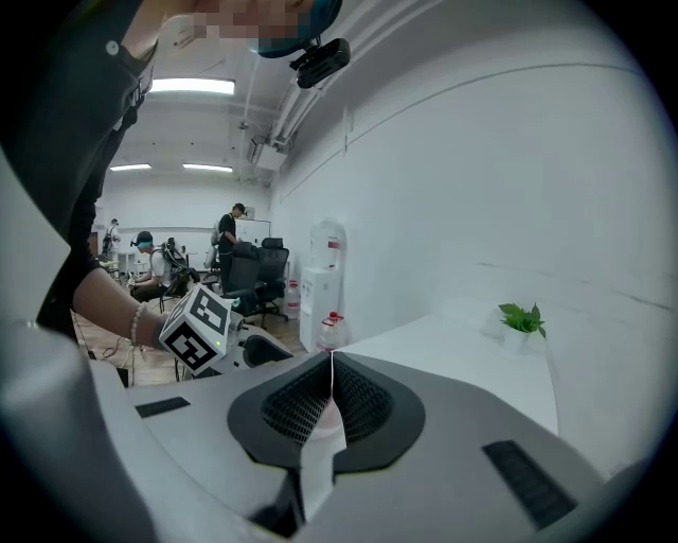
Which is the more distant of the point at [469, 177] and the point at [380, 281]?
Answer: The point at [380, 281].
Which is the more distant of the point at [225, 205] and the point at [287, 238]?
Answer: The point at [225, 205].
Which is the more distant of the point at [207, 154] and the point at [427, 246]?
Answer: The point at [207, 154].
Now find how far the point at [427, 246] is from the point at [225, 205].
Answer: 501 cm.
how far away is the point at [211, 156] from the camera in this shot
Answer: 279 cm.
